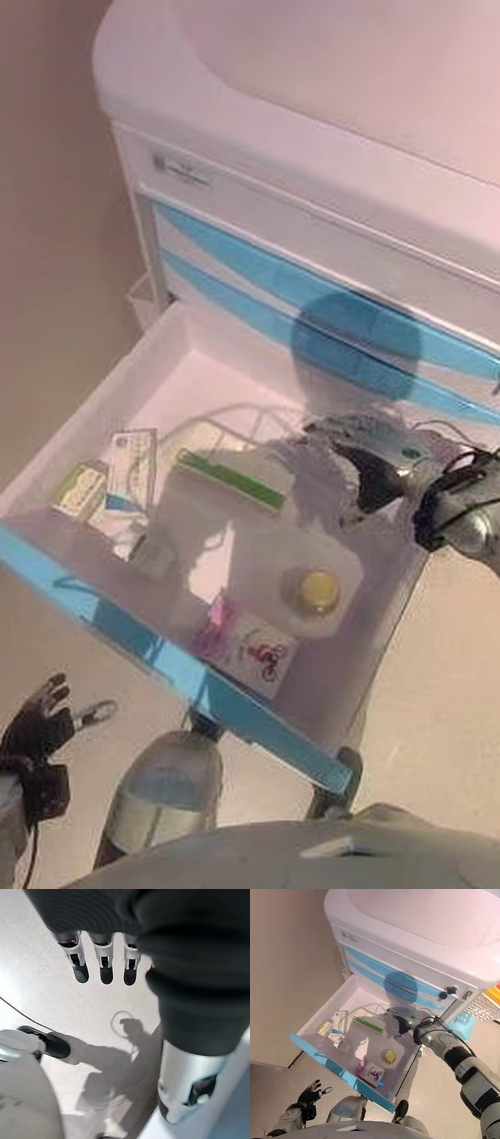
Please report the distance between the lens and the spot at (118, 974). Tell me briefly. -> It's about 70.9 cm away.
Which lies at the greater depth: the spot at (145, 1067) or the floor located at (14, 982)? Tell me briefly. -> The spot at (145, 1067) is the more distant one.
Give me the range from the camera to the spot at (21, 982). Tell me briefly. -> Roughly 57.6 cm.
